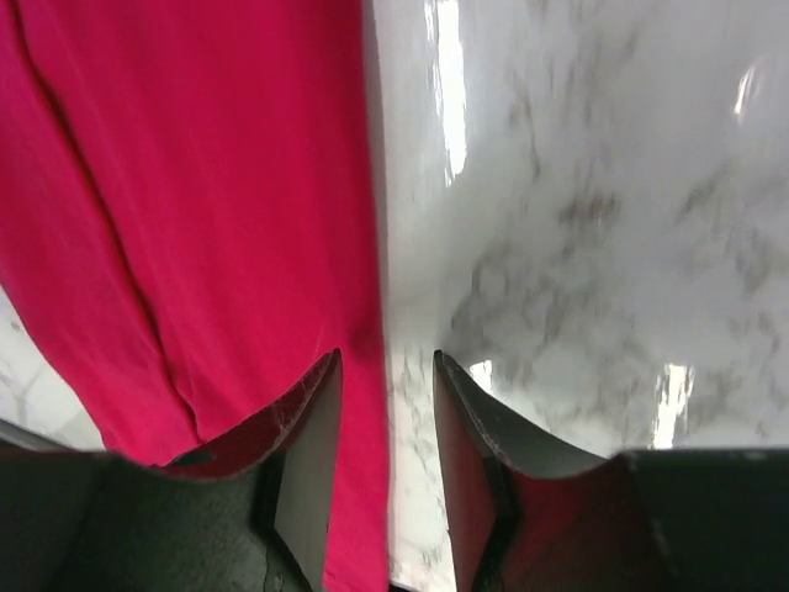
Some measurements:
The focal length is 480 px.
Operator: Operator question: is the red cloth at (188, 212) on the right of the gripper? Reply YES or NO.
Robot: NO
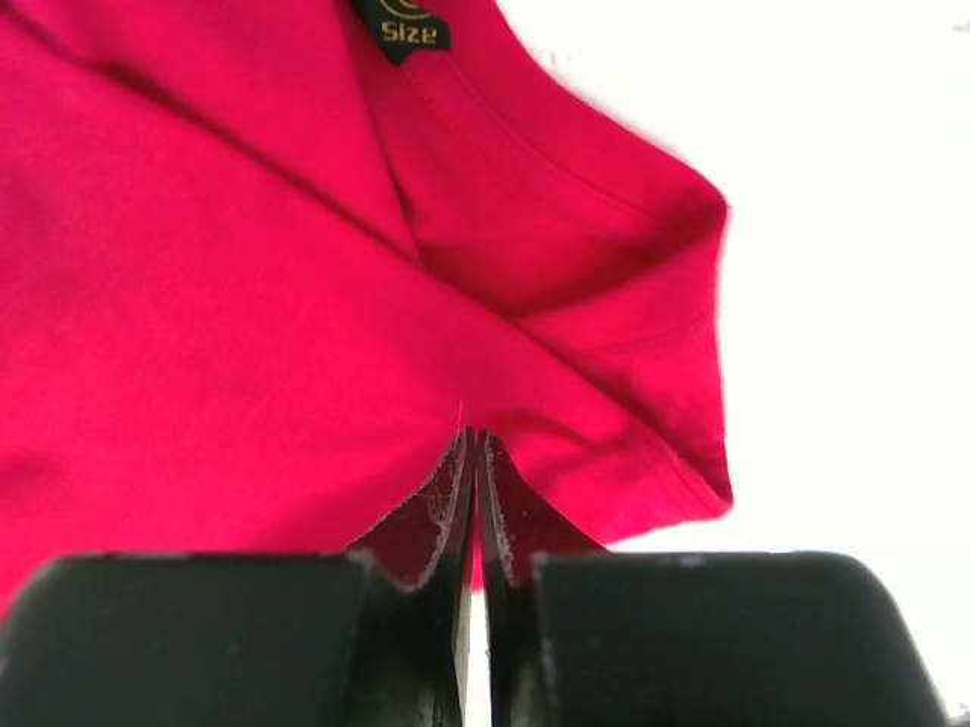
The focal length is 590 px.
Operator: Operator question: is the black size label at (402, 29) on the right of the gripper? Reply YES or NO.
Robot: NO
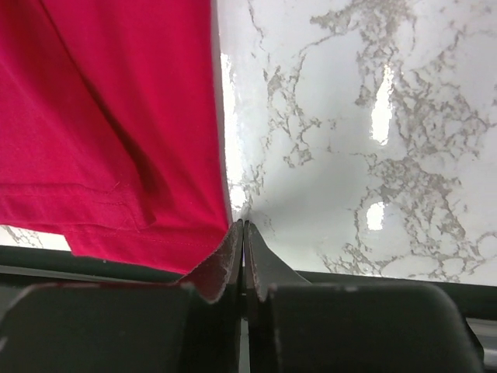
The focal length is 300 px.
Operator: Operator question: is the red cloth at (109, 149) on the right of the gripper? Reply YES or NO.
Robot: NO
